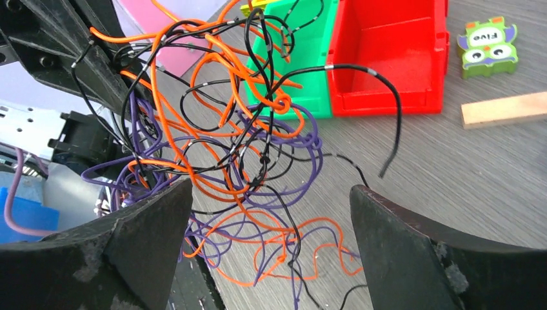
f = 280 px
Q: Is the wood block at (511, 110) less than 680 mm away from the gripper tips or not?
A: yes
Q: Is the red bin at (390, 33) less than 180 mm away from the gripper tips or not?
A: no
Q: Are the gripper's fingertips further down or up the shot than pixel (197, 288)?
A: up
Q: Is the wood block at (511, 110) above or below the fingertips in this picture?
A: above
